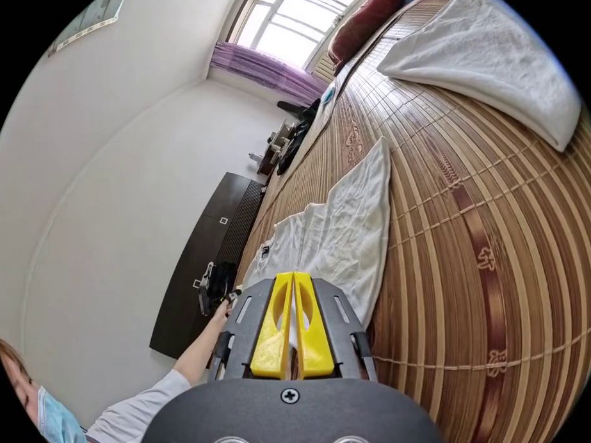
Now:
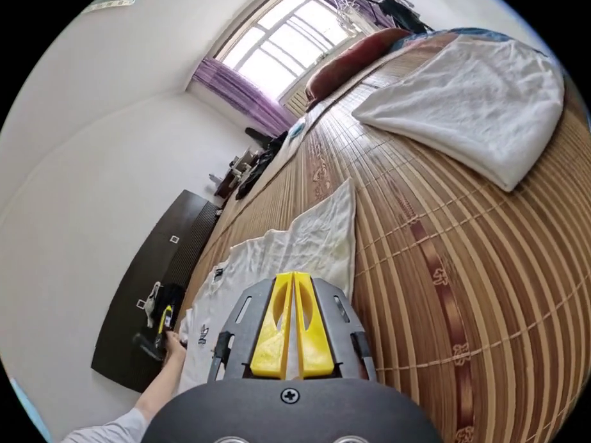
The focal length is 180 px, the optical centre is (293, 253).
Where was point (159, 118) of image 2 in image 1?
[188, 109]
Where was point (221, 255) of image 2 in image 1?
[268, 232]
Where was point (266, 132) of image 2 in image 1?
[299, 103]
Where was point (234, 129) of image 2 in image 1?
[265, 106]
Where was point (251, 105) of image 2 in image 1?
[278, 79]
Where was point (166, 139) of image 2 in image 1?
[199, 128]
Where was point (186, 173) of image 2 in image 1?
[224, 156]
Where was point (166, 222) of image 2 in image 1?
[213, 205]
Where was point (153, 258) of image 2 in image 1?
[205, 241]
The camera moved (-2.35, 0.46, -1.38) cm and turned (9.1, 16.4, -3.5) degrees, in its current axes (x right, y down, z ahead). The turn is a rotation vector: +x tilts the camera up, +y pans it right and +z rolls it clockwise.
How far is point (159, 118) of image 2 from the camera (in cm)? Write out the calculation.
Same point in image 1: (188, 109)
Lens distortion: too large to triangulate
Depth: about 191.8 cm
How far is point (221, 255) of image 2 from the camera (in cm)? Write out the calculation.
Same point in image 1: (268, 232)
Lens distortion: small
With the camera's turn undone = (268, 232) rotated by (-9.1, -16.4, 3.5) degrees = (213, 257)
Shift in x = 213 - 221 = -8 px, too small to triangulate
Depth: about 80.8 cm
